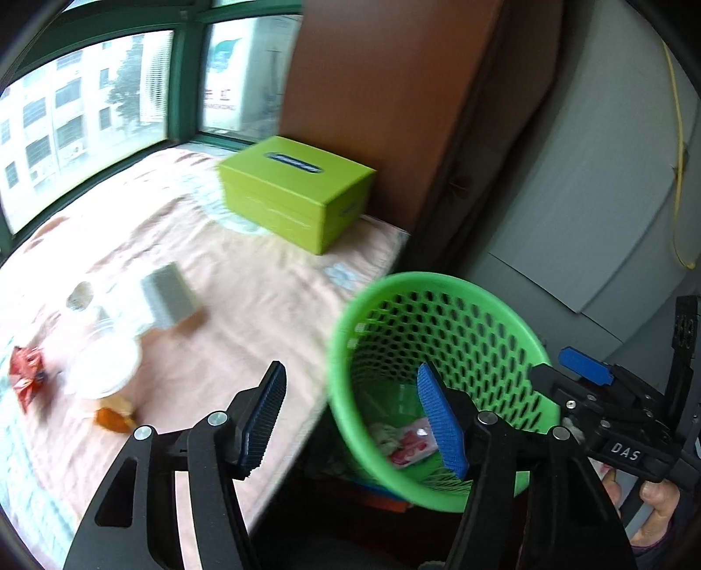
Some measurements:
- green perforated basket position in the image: <495, 307>
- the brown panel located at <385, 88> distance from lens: 31.1 cm
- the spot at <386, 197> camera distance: 43.7 cm
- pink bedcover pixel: <245, 281>
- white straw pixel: not in this picture
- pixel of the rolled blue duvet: no rolled blue duvet in this image
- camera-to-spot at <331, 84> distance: 33.3 cm
